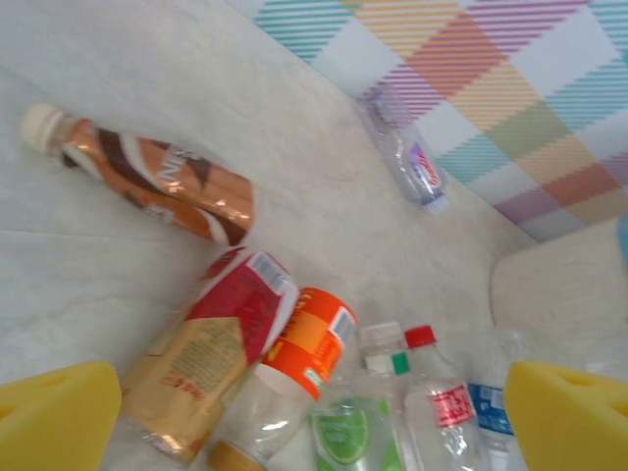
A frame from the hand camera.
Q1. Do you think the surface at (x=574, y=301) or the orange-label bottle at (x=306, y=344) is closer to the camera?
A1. The orange-label bottle at (x=306, y=344).

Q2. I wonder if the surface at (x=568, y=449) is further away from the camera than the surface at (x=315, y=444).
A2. No.

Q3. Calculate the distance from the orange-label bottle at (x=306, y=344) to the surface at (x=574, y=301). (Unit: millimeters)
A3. 392 mm.

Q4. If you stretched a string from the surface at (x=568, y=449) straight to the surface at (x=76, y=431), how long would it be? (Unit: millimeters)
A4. 97 mm.

